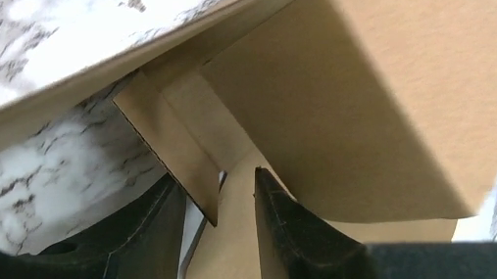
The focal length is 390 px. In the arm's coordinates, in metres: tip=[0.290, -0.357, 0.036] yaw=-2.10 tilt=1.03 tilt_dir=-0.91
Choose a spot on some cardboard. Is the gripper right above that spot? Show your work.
Cardboard: at (393, 79)
Spot straight below the gripper: (219, 177)
Offset right in the picture ≈ -0.011 m, after correcting for the viewing angle (in raw pixels, the point is right of the landing spot)
Offset up in the picture ≈ 0.024 m
Picture right, in the arm's axes = (cos(yaw), sin(yaw)) = (cos(-2.10), sin(-2.10)) = (-0.505, -0.863)
Picture up, in the arm's axes = (-sin(yaw), cos(yaw)) = (0.863, -0.505)
Move = offset right * picture right + offset up * picture up = -0.011 * (-0.505, -0.863) + 0.024 * (0.863, -0.505) = (0.026, -0.003) m
Target = tip + move = (0.290, -0.357) + (0.026, -0.003) = (0.316, -0.360) m
Distance to move = sqrt(0.026^2 + (-0.003)^2) = 0.026 m
Lined up (within 0.02 m)? 0.026 >= 0.02, so no
